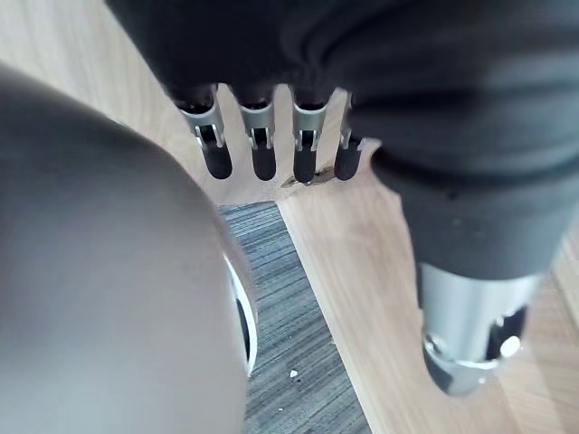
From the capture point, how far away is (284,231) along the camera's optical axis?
61.8 cm

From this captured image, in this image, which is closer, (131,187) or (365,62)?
(365,62)

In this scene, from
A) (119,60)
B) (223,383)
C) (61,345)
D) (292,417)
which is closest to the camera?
(61,345)

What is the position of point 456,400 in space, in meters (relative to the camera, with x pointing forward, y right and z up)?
(0.614, 0.356, -0.394)

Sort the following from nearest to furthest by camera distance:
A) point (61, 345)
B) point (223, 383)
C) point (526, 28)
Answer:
point (526, 28)
point (61, 345)
point (223, 383)

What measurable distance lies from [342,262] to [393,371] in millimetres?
249

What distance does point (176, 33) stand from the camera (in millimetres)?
53

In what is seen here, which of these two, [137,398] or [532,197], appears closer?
[532,197]

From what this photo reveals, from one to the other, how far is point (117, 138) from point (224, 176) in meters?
0.085

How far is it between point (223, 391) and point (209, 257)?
3.8 centimetres

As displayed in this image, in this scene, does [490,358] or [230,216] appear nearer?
[490,358]

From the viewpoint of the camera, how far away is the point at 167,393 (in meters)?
0.063

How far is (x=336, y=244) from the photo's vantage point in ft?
1.937

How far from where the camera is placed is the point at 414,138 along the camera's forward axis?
0.043 meters

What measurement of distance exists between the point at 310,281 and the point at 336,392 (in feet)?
0.779

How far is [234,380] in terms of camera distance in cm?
8.3

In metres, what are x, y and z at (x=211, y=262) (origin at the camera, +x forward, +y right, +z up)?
(0.081, -0.026, -0.011)

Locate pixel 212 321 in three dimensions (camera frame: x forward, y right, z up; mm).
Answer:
(78, -24, -27)

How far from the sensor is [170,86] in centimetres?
7.5

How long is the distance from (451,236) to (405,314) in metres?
0.647

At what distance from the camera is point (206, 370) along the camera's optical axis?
0.073 metres

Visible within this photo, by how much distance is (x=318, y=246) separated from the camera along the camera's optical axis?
57.3 centimetres

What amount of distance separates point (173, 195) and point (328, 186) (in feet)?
1.805
